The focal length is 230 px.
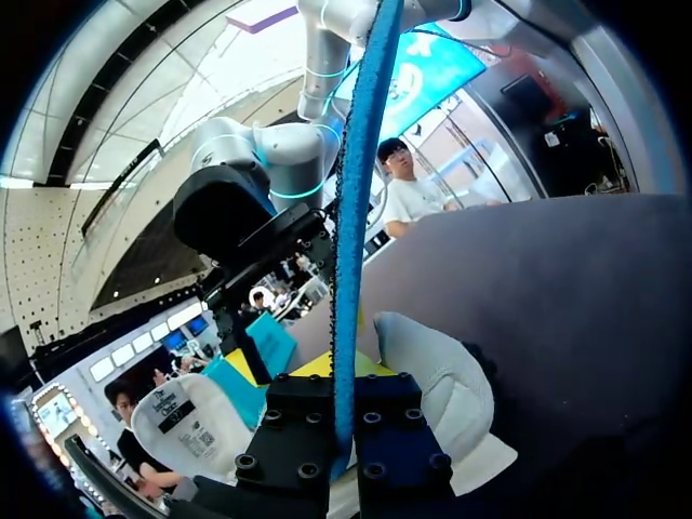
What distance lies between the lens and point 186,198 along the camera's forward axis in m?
0.124

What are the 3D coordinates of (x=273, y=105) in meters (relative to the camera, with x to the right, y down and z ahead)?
(-1.771, -3.971, 4.496)

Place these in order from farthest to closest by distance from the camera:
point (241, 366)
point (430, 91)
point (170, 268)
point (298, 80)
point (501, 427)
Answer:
1. point (170, 268)
2. point (298, 80)
3. point (430, 91)
4. point (241, 366)
5. point (501, 427)

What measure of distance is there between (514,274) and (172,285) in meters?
7.688

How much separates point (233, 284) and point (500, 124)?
1.801 m

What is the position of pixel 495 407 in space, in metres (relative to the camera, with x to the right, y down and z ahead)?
(0.112, 0.105, 0.116)

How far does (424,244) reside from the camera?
1.931 ft

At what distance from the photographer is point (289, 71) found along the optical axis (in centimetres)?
398.3

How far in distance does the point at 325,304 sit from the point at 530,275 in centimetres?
73.2

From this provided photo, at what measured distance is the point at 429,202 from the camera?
1.271m

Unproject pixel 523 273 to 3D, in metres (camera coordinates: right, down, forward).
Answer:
(0.208, 0.010, 0.205)

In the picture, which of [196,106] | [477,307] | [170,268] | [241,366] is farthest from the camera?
[170,268]

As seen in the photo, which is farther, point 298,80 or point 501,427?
point 298,80

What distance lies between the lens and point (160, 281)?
17.653ft

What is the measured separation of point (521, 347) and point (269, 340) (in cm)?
57.8

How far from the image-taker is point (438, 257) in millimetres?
447

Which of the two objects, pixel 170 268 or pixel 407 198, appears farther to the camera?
pixel 170 268

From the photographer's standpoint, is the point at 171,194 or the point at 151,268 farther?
the point at 151,268

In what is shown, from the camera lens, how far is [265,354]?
515mm

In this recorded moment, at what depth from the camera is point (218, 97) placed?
3.767m

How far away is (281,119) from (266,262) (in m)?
6.201

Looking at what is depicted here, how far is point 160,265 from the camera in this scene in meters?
5.255

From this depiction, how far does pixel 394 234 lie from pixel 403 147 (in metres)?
0.572
